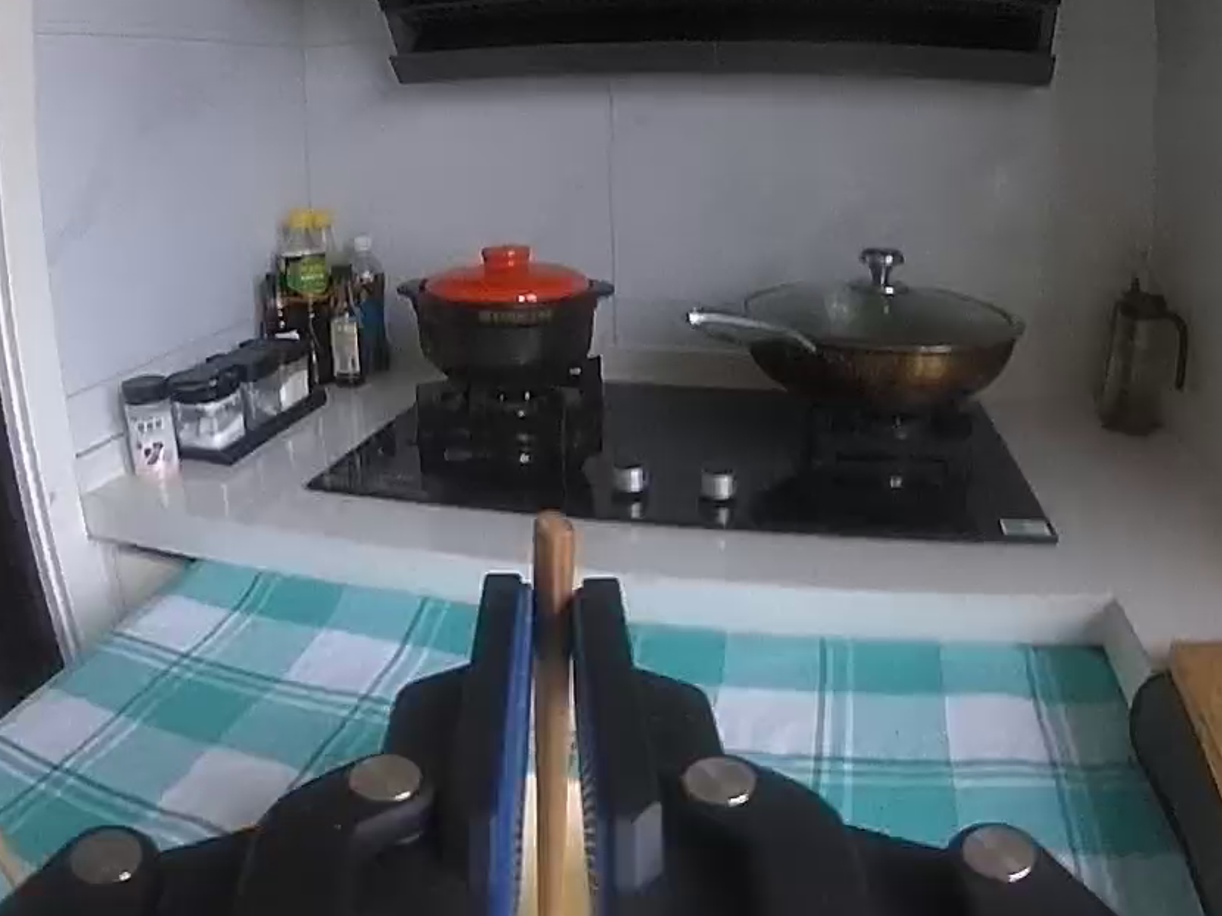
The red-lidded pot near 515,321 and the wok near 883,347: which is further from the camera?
red-lidded pot
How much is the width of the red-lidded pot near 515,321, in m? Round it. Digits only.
0.20
